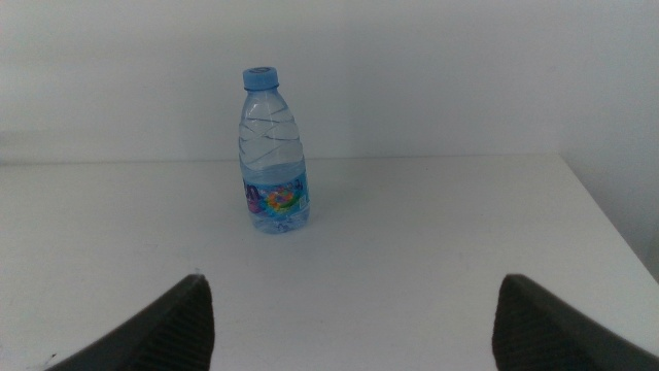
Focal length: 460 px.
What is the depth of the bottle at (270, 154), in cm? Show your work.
Actual span ≈ 16.4 cm
Edges: (256, 68), (284, 231)
Apparent span = sqrt((284 - 256)^2 + (231 - 68)^2) = 165 px
Distance from the camera = focal length * actual span / apparent span = 460 * 16.4 / 165 = 45.7 cm
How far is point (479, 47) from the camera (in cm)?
57.1
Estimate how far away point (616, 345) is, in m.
0.082
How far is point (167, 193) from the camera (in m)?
0.595
